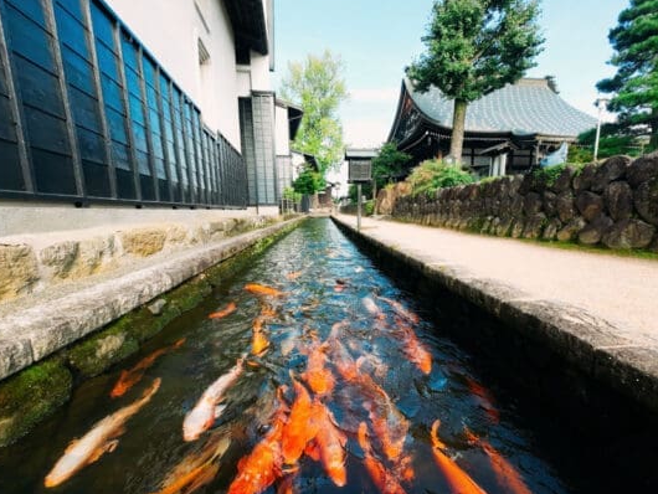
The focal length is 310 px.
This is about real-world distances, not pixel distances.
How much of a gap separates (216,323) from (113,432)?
1.50 meters

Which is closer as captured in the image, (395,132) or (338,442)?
(338,442)

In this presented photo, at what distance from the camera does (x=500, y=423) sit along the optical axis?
1.67m

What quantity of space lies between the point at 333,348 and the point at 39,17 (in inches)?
141

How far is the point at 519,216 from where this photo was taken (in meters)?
6.60

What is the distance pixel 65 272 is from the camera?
2.46 m

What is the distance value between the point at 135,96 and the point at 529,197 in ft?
22.8

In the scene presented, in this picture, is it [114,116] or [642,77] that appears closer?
[114,116]

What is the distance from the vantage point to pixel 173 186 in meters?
5.11

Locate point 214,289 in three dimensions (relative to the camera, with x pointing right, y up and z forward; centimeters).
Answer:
(-147, -57, 413)

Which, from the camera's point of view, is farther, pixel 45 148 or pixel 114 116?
pixel 114 116

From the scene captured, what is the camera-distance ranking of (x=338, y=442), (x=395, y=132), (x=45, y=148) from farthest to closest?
(x=395, y=132) > (x=45, y=148) > (x=338, y=442)

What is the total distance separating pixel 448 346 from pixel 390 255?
2.68m

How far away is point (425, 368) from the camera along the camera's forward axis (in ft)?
7.33

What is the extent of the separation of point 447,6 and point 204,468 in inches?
722

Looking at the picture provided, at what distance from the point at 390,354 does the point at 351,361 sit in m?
0.35

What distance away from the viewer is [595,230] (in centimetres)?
461

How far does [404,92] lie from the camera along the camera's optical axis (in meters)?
21.8

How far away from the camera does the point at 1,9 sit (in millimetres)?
2325

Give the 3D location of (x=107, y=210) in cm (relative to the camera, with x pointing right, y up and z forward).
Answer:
(-225, 36, 334)

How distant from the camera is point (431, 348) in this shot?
8.31 feet

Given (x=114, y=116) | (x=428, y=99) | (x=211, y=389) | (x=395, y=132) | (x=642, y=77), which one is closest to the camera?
(x=211, y=389)

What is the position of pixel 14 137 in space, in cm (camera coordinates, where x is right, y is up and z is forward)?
(-221, 77, 235)
